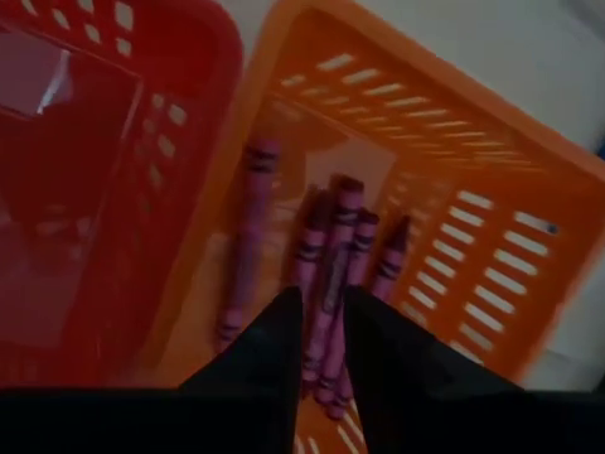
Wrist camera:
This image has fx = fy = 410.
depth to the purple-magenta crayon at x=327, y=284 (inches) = 6
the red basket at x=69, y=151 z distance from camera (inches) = 4
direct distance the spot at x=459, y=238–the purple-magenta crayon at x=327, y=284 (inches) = 2
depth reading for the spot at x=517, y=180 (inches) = 5
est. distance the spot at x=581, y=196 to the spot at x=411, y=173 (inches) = 2
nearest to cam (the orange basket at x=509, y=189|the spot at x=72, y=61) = spot at x=72, y=61
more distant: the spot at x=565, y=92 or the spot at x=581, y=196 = spot at x=565, y=92
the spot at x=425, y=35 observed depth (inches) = 5
